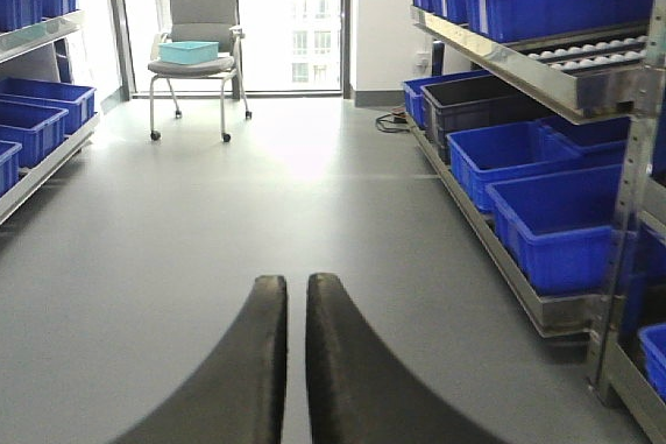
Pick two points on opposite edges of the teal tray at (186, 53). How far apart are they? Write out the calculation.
True size ~ 35.8 cm
Edges: (158, 53), (218, 53)
Apparent size = 218 - 158 = 60 px
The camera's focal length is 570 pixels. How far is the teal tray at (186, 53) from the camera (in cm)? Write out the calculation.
Depth = focal length * true size / apparent size = 570 * 35.8 / 60 = 340.1 cm
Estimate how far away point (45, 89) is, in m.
3.04
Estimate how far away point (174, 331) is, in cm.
170.6
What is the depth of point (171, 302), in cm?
185.1
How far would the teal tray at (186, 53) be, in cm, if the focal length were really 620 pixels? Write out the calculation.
Depth = focal length * true size / apparent size = 620 * 35.8 / 60 = 369.9 cm
